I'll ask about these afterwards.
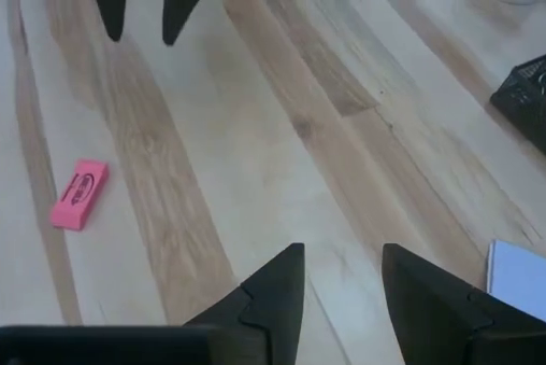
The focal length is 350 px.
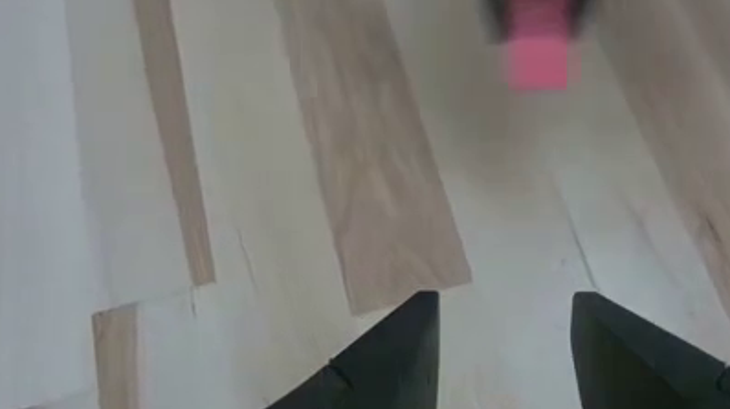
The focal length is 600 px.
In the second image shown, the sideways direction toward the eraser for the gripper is right.
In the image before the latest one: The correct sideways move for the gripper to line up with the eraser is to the left.
